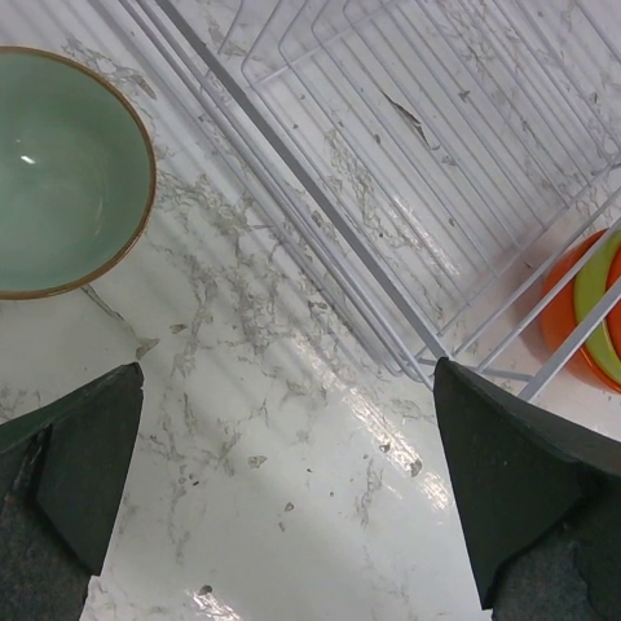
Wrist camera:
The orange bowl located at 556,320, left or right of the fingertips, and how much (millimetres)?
Around 171 mm right.

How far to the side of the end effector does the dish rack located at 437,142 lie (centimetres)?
11 cm right, approximately.

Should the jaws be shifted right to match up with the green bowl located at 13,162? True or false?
False.

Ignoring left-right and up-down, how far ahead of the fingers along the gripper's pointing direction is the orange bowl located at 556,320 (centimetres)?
12 cm from the fingertips.

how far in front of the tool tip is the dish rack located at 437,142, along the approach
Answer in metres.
The dish rack located at 437,142: 0.25 m.

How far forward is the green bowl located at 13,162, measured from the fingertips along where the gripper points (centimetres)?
Looks like 17 cm.

